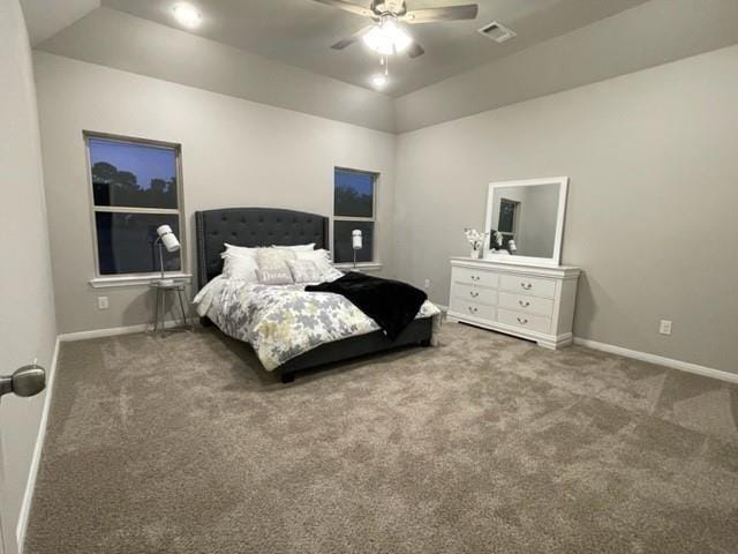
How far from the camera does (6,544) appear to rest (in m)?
0.62

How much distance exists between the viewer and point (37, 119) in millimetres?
3184

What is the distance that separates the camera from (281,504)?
1.57 metres

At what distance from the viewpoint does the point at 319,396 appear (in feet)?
8.39

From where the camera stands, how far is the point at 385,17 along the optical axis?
268 cm

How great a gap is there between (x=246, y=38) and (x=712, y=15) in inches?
149

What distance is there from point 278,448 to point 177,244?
8.30 feet

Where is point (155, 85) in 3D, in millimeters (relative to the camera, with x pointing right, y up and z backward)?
(-2203, 1966, -3771)

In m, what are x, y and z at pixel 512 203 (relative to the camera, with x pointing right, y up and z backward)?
(1.73, 0.88, -4.40)

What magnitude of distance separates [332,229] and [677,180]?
388 cm

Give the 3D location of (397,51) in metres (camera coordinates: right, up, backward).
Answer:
(0.23, 1.87, -3.03)

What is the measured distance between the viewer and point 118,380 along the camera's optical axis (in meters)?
2.74

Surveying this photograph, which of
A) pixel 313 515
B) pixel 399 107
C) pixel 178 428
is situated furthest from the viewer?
pixel 399 107

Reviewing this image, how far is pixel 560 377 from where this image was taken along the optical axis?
2994 millimetres

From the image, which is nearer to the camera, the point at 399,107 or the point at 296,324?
the point at 296,324

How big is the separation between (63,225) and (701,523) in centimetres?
498

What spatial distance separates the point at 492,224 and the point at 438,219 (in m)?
0.88

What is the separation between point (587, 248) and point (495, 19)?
2337 mm

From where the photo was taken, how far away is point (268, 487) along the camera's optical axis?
167 cm

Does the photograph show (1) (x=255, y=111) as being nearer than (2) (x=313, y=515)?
No

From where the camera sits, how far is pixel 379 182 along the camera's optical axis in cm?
580

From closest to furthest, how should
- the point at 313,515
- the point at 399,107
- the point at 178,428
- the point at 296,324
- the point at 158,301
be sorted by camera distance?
the point at 313,515
the point at 178,428
the point at 296,324
the point at 158,301
the point at 399,107

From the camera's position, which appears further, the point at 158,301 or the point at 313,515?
the point at 158,301
